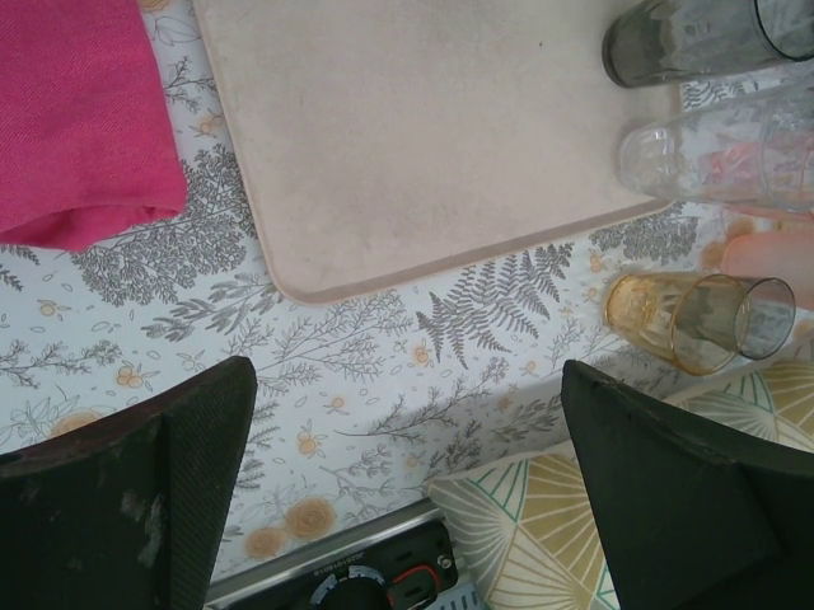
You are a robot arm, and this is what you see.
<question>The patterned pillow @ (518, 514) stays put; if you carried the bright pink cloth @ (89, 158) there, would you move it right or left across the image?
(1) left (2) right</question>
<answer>2</answer>
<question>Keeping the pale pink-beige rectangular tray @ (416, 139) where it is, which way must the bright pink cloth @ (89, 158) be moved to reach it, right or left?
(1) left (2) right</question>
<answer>2</answer>
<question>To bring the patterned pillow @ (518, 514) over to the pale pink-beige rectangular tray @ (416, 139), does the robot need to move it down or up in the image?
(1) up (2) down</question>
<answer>1</answer>
